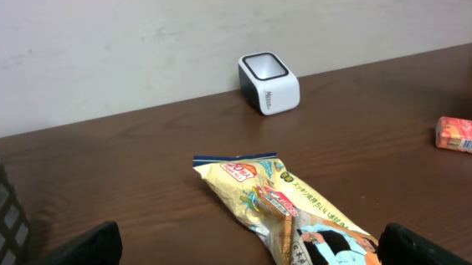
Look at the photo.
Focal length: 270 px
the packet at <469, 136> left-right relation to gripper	right
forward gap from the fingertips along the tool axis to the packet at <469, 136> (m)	0.275
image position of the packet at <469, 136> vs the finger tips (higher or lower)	higher
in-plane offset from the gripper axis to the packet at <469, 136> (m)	right 0.314, down 0.089
